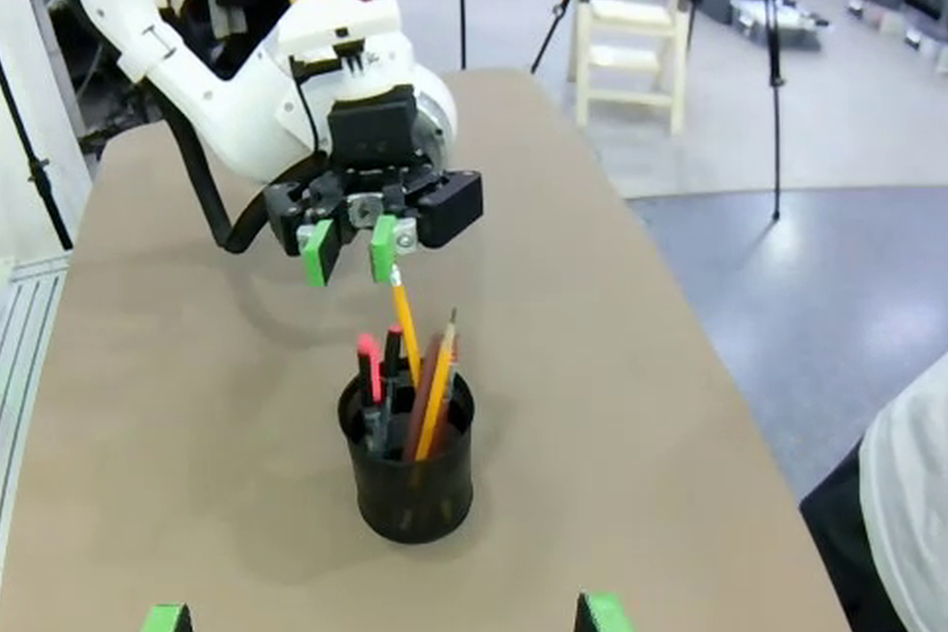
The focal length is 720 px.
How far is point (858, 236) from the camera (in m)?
2.053
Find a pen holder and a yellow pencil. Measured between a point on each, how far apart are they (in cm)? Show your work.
Pen holder: at (415, 503), depth ~ 44.5 cm
Yellow pencil: at (415, 362), depth ~ 44.0 cm
Difference in the image plane ~ 8.8 cm
Depth difference = 44.5 - 44.0 = 0.5 cm
Distance = sqrt(difference in the image plane**2 + depth difference**2) = sqrt(8.8**2 + 0.5**2) = 8.8 cm
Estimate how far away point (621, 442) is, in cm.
51.4
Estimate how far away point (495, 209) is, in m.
0.710
